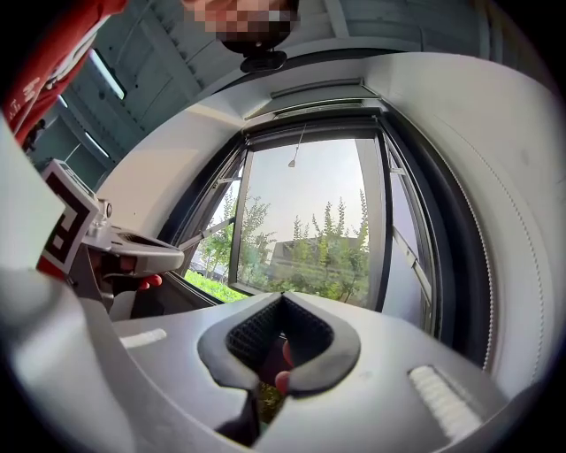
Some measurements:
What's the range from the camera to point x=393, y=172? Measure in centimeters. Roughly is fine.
That's 38 cm.
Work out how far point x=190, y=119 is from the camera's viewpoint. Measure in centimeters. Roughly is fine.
It's 37 cm away.
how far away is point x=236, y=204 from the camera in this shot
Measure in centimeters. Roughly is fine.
That's 66 cm.
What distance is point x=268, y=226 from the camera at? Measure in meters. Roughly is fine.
The depth is 0.62 m.
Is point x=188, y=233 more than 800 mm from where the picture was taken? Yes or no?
No.
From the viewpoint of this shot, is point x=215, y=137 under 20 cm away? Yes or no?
No.
